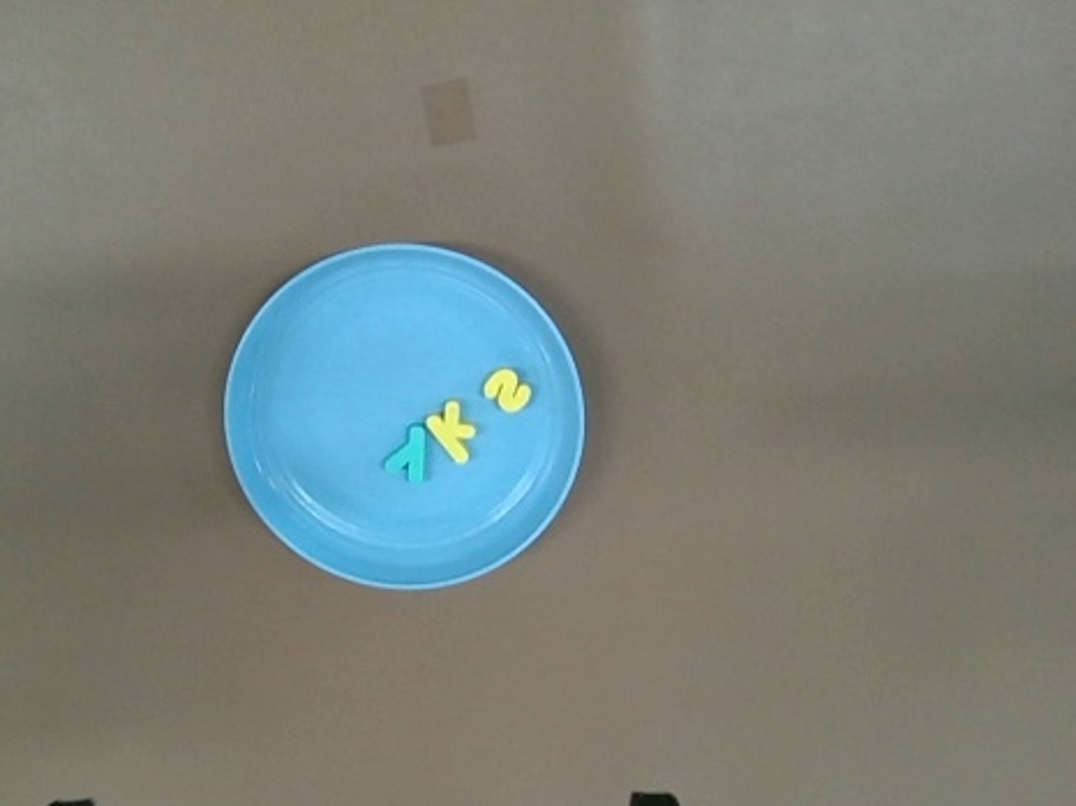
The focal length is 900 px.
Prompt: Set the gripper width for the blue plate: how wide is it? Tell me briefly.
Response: Somewhere near 0.195 m.

